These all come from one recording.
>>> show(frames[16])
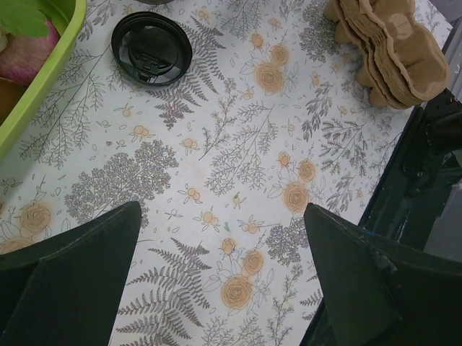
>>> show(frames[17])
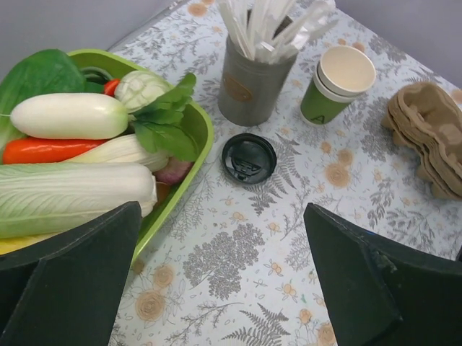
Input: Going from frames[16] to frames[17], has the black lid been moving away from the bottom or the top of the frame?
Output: the top
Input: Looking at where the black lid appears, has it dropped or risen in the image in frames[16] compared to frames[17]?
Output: risen
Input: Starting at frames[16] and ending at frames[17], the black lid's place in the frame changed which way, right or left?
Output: right
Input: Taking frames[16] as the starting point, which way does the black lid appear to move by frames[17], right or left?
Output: right
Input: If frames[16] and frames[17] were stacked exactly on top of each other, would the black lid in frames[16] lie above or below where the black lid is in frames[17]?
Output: above
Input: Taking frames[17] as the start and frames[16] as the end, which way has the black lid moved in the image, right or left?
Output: left
